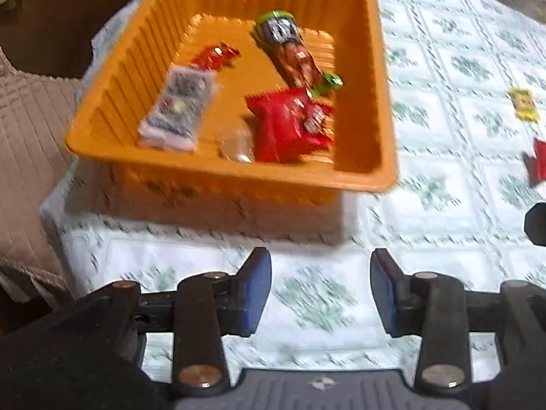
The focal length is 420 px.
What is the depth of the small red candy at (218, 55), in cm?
38.4
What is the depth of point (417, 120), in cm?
38.2
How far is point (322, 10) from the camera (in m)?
0.42
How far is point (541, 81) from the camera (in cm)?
48.2
